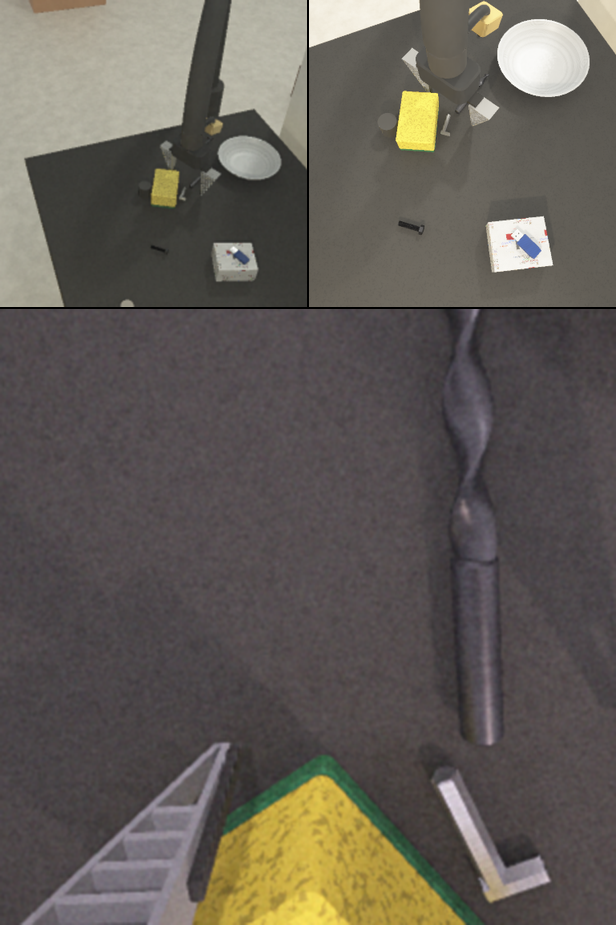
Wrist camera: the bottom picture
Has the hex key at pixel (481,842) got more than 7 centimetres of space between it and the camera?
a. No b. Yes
b.
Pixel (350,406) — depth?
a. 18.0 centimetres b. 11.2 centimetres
b.
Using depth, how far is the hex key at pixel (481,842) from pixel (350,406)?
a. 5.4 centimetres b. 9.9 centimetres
b.
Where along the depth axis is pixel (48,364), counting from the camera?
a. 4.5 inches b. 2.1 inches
a.
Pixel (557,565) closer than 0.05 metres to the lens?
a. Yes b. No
b.
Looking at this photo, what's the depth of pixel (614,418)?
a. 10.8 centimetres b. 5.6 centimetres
a.
